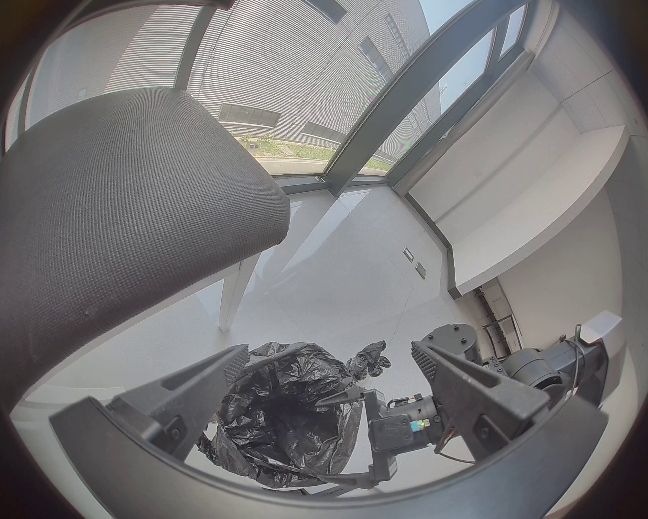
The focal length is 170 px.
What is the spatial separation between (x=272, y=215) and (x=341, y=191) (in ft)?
3.658

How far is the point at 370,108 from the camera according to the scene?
79.4 centimetres

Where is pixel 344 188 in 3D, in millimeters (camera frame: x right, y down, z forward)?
(136, -489, 1137)

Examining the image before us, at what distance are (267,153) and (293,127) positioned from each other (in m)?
0.166

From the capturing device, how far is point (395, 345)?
745mm

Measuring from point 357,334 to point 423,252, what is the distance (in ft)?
4.284

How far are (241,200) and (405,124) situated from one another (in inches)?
75.32

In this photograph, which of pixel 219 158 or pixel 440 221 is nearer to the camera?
pixel 219 158

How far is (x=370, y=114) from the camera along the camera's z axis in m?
0.817

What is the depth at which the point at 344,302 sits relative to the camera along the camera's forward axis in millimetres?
728

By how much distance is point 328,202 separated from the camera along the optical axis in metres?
1.083

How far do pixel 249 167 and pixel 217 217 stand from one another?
0.212 feet

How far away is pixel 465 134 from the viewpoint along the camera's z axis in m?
1.641

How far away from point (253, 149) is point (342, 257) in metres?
0.638

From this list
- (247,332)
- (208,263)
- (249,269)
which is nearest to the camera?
(208,263)

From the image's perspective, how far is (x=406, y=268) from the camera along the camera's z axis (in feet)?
3.956

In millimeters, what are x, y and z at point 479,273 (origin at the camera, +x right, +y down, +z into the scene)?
(1417, 121, 1273)

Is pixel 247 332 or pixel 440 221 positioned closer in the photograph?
pixel 247 332

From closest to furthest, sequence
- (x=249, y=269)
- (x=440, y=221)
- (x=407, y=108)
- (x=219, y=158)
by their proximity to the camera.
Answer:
1. (x=219, y=158)
2. (x=249, y=269)
3. (x=407, y=108)
4. (x=440, y=221)

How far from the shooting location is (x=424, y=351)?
3.05 inches

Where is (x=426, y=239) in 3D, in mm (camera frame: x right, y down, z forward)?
(1225, -248, 1923)

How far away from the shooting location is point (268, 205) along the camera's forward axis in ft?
0.422

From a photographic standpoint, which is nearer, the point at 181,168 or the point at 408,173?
the point at 181,168
